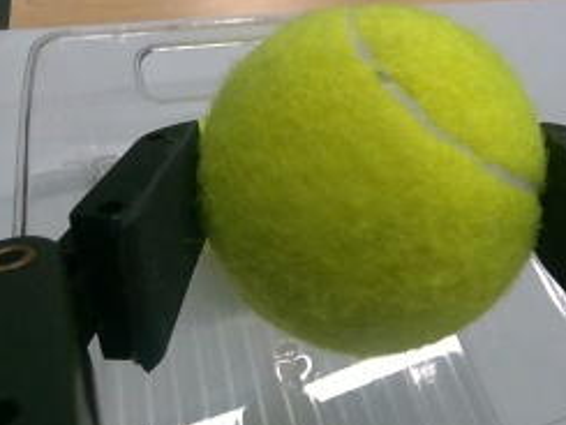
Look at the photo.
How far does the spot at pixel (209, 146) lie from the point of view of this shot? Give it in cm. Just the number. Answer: 10.0
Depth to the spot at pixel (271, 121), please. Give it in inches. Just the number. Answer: 3.4
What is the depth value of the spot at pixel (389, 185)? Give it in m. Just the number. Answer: 0.080
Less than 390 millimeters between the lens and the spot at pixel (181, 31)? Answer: yes
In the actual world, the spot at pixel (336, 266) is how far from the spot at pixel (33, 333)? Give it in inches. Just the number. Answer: 1.8
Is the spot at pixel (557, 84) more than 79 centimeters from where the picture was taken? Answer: no
